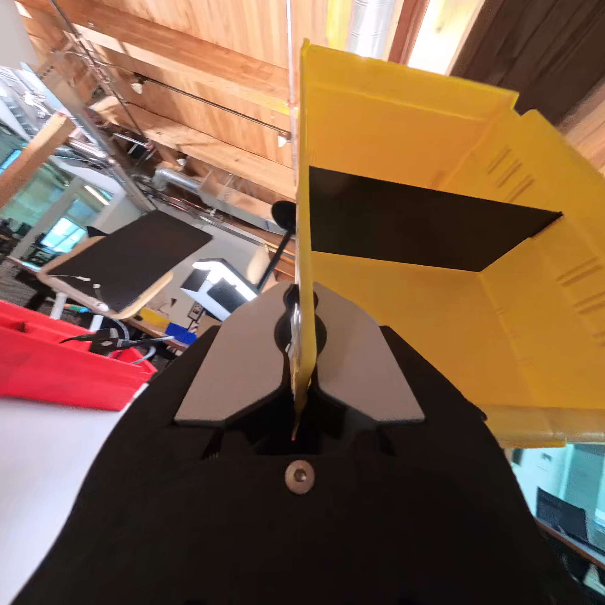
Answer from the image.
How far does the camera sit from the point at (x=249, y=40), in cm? About 242.3 centimetres
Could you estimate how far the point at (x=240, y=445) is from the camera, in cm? About 5.8 centimetres
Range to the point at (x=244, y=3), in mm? About 2175 millimetres
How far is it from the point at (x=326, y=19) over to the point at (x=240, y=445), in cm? About 302.6 centimetres
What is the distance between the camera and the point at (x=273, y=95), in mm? About 2412 millimetres
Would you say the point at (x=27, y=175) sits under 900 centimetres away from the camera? Yes
